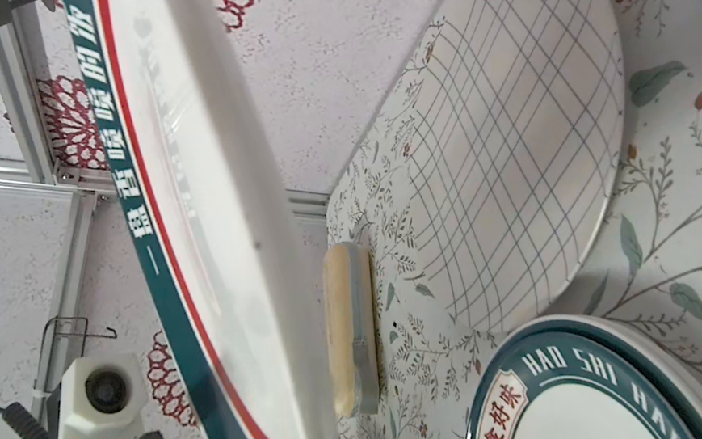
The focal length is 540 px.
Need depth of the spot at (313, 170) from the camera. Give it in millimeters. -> 844mm.
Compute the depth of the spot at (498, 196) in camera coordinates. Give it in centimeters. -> 40cm.
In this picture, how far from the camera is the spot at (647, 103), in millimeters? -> 281mm.
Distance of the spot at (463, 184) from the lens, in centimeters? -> 44cm.
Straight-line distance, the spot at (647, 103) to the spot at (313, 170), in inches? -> 24in.
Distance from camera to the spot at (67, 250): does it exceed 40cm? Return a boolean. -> True
